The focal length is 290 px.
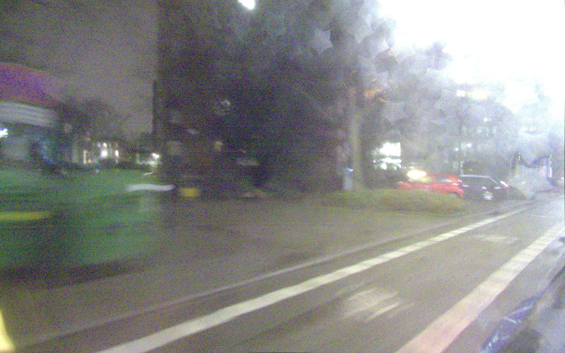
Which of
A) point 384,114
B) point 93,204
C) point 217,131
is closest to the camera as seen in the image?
point 93,204

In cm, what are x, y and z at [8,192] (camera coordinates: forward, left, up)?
(355, 329, -22)

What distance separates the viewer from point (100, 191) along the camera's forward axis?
12.6ft

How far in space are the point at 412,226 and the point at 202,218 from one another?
6.25 meters

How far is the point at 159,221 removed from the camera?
865 centimetres

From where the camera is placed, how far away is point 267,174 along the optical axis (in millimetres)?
16225

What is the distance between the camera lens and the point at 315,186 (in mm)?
18843

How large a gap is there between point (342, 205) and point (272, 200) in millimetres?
3474

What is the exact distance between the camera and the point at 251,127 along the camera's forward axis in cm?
1436

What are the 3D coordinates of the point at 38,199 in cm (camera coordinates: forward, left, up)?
(444, 365, -39)

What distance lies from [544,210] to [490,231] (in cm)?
736

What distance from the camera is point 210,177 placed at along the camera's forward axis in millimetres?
18306

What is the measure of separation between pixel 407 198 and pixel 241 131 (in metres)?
8.52

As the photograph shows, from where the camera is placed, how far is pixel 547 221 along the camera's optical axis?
377 inches

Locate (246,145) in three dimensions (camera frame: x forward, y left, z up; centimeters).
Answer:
(1408, 155, 129)

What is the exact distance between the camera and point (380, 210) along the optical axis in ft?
36.6

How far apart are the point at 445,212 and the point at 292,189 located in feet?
24.9

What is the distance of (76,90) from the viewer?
5.54 metres

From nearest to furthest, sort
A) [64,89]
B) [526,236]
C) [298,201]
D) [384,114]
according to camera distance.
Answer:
1. [64,89]
2. [526,236]
3. [298,201]
4. [384,114]

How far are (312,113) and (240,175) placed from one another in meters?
6.18

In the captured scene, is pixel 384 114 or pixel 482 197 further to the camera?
pixel 384 114

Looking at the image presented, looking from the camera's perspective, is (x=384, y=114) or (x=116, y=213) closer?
(x=116, y=213)

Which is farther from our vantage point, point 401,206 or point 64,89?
point 401,206
